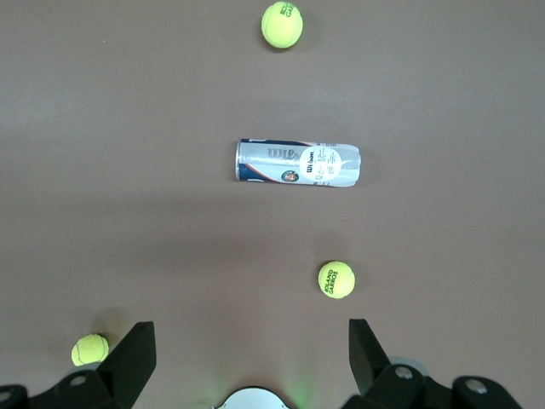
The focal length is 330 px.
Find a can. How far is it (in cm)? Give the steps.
Pixel: (290, 162)
Edges: (236, 159), (359, 166)
Apparent span = sqrt((359 - 236)**2 + (166 - 159)**2) = 123 px
Real span ~ 20.8 cm
Distance from the camera = focal length * real span / apparent span = 330 * 20.8 / 123 = 55.8 cm
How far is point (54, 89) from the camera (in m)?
0.602
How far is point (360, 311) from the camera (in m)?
0.676
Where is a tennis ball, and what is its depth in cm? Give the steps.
Pixel: (281, 21)
Edges: (261, 25), (302, 25)
Apparent span = 302 - 261 = 41 px
Real span ~ 6.7 cm
Distance from the camera = focal length * real span / apparent span = 330 * 6.7 / 41 = 53.9 cm
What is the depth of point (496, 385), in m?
0.095
